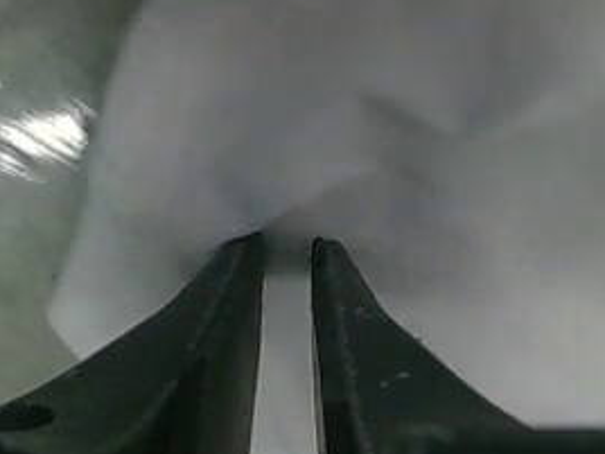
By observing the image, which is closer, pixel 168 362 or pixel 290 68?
pixel 168 362

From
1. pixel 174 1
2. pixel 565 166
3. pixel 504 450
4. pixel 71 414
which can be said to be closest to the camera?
pixel 504 450

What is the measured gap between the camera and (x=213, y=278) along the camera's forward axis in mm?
121

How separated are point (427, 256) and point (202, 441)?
80 mm

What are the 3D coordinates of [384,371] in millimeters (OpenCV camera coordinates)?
(8, 14, 90)

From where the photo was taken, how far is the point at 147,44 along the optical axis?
0.132 metres

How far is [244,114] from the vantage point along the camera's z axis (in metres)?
0.140

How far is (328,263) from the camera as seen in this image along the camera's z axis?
5.09 inches

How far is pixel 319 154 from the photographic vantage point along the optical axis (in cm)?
14.7

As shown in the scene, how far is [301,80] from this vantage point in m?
0.138

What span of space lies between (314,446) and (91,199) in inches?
2.82

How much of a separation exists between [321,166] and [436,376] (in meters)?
0.065

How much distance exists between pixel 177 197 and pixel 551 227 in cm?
6.8

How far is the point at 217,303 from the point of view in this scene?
0.364ft

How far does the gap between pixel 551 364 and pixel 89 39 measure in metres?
0.109

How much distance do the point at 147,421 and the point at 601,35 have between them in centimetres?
10.4

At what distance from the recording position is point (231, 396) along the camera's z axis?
0.114 m

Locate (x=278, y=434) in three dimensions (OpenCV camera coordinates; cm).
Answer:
(-0.5, 4.1, 18.0)

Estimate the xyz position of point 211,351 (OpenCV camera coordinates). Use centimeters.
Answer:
(-1.0, 1.3, 9.7)

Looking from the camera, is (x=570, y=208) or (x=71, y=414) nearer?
(x=71, y=414)

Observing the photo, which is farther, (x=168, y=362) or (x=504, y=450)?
(x=168, y=362)

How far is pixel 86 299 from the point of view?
0.154 meters

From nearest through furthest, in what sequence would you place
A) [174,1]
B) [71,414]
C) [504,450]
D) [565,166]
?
[504,450]
[71,414]
[174,1]
[565,166]
